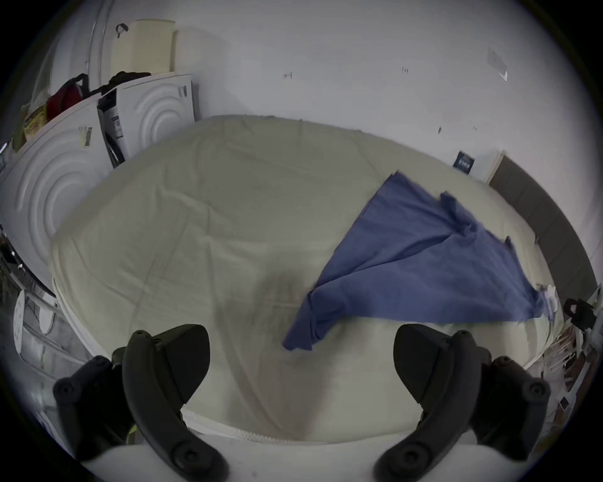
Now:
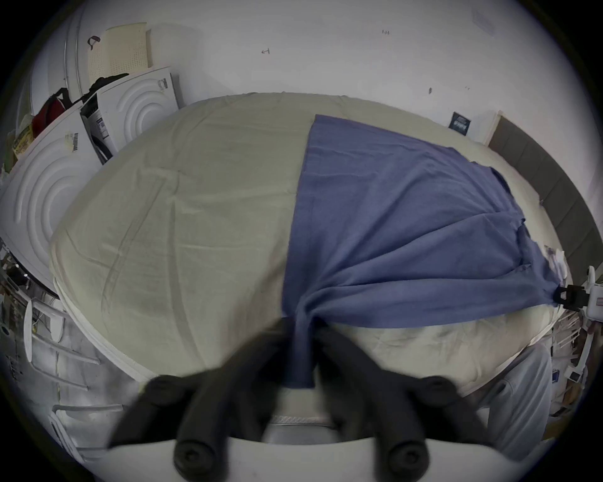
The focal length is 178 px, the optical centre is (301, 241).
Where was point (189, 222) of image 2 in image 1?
[231, 273]
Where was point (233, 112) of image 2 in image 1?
[256, 138]
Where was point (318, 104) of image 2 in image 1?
[339, 142]
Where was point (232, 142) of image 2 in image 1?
[264, 179]
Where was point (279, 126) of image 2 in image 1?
[308, 166]
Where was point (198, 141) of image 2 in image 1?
[224, 169]
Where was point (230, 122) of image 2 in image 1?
[256, 152]
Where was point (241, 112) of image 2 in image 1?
[265, 140]
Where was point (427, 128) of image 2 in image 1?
[437, 172]
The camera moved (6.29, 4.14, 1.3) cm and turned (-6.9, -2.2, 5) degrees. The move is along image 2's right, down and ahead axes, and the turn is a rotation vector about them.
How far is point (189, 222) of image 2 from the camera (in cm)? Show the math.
In image 1: (231, 273)
Lens distortion: too large to triangulate
Depth ~ 18.3 cm
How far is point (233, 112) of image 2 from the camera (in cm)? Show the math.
In image 1: (256, 138)
Lens distortion: too large to triangulate
Depth ~ 43.8 cm
